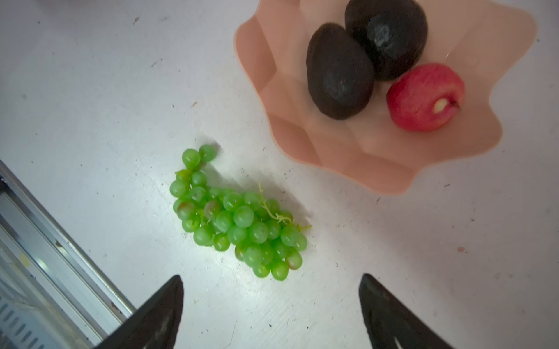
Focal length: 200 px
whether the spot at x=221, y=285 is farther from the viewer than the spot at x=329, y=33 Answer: Yes.
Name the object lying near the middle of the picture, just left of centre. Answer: A bunch of green grapes
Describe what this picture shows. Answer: A pale, speckled surface holds a bunch of green grapes and a peach-pink scalloped bowl with two dark avocado-like fruits and a red fruit, with dark gripper tips at the bottom edge.
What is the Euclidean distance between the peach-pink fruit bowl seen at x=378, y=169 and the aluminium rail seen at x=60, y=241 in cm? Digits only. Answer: 37.1
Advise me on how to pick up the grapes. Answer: Grip the bunch gently and lift it slowly so that the grapes aren't crushed or pulled off.
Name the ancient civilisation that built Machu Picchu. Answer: The Inca
